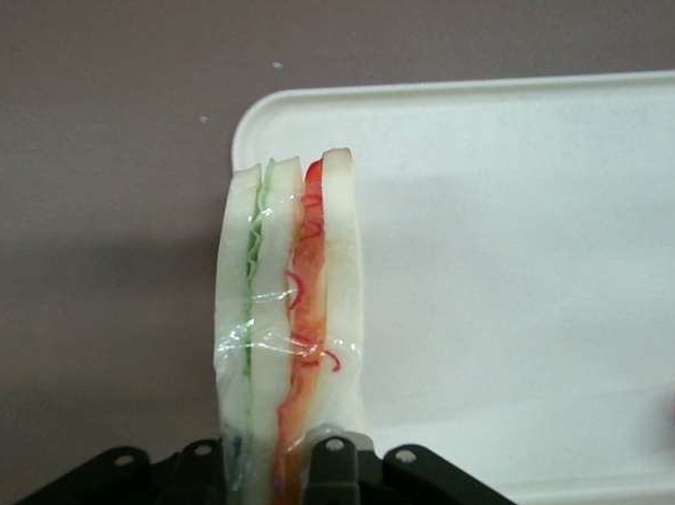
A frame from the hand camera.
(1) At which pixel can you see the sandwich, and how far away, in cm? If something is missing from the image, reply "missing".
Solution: (289, 313), 12.8 cm
